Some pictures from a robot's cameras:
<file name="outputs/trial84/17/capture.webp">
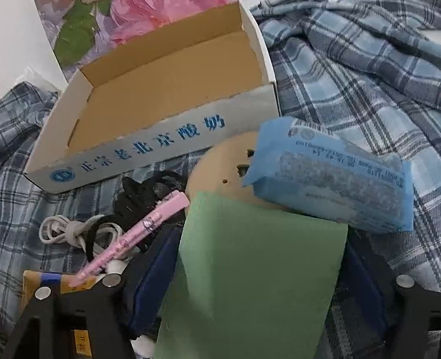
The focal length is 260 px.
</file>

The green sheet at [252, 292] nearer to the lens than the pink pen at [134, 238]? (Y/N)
Y

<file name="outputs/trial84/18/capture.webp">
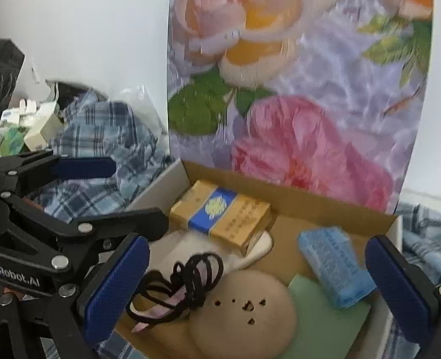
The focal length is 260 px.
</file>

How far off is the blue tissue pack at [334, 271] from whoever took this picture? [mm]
I'd say 162 mm.

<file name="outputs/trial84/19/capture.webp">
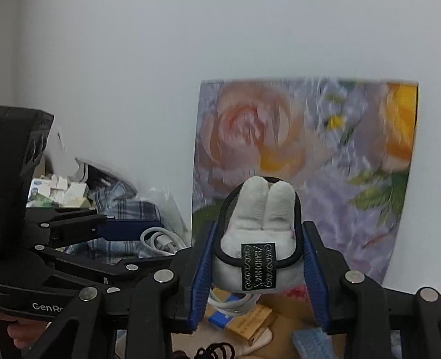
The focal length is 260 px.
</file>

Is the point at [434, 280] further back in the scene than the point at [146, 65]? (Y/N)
N

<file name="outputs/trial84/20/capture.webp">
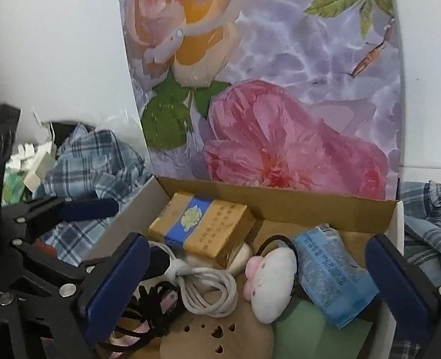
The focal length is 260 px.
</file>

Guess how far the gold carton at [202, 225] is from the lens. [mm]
Its depth is about 202 mm.

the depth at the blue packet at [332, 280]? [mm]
Depth: 120 mm.

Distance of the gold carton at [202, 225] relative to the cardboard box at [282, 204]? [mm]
roughly 65 mm

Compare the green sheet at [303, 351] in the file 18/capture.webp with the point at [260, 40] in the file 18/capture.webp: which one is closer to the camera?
The green sheet at [303, 351] in the file 18/capture.webp, by the look of it.

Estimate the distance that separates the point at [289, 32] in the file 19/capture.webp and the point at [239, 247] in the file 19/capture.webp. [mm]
It's about 282 mm.

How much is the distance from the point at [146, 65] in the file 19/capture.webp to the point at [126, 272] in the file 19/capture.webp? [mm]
Estimated: 427 mm.

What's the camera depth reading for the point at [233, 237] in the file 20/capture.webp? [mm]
Estimated at 189 mm.

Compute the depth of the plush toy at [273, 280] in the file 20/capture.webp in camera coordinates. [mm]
Roughly 126 mm.

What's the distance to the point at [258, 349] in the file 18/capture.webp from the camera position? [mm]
I'd say 144 mm.

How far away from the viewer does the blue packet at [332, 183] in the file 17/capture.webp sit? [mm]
That's 101 mm.

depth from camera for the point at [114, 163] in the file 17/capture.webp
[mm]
That's 189 mm.

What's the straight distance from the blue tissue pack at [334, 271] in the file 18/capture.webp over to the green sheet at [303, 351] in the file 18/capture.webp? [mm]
64 mm or so.

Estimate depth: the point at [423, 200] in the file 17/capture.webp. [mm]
Looks like 110 mm.

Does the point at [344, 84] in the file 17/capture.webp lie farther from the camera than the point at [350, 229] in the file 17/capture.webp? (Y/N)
Y

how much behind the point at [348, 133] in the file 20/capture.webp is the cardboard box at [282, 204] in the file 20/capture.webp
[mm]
Depth difference is 35 mm.

